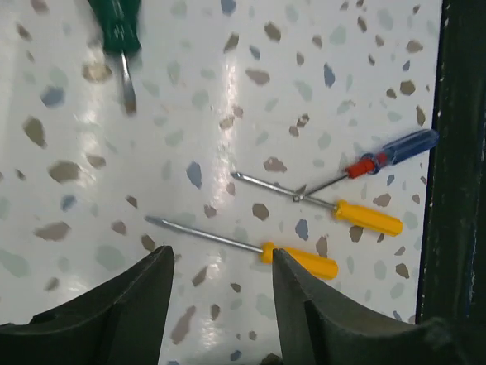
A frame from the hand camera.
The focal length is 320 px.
1. To line up with the big green-handled screwdriver at (116, 16), does the gripper go right or left? Return JSON.
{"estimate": "left"}
2. Does 2 centimetres of forward motion undershoot the yellow-handled screwdriver at (323, 268), in terms of where the gripper's fingertips end up? Return JSON.
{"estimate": true}
3. relative to the big green-handled screwdriver at (116, 16), is the blue-handled screwdriver at (421, 141) left or right in the picture? Return JSON.
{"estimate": "right"}
4. gripper close to the yellow-handled screwdriver at (323, 268): should it move right or left to back off? Return JSON.
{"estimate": "left"}
5. The big green-handled screwdriver at (116, 16) remains still. In the picture, must the yellow-handled screwdriver at (323, 268) travel down or up to get to it? Return JSON.
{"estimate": "up"}
